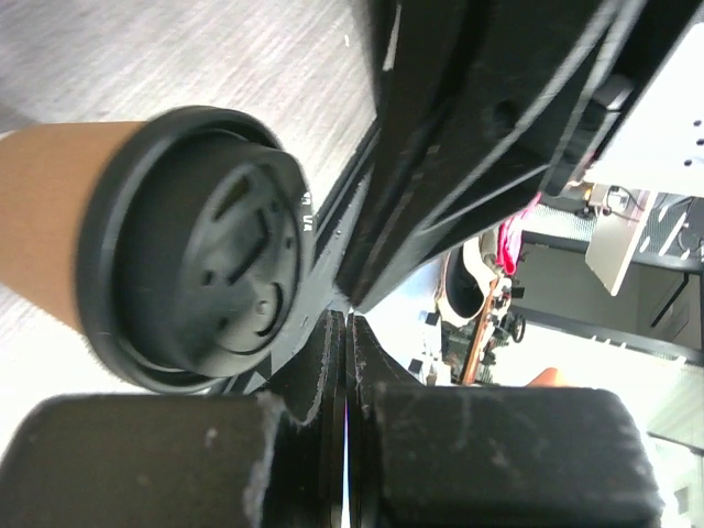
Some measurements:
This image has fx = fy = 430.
Can you tell if the spot at pixel (x=46, y=202) is closer to the camera than the spot at pixel (x=50, y=50)? True or false?
=> true
Can you tell if the spot at pixel (x=300, y=180) is closer to the camera than the spot at pixel (x=230, y=65)? True or false?
=> true
Can you tell if the spot at pixel (x=444, y=274) is closer to the camera than the spot at pixel (x=458, y=111)? True or false?
=> false
the depth at the spot at pixel (x=481, y=64) (centimetres)?
=> 10.2 cm from the camera.
How far is the spot at pixel (x=444, y=274) located from the spot at pixel (x=300, y=180) (centimetres)?
=> Roughly 80.0 cm in a straight line.
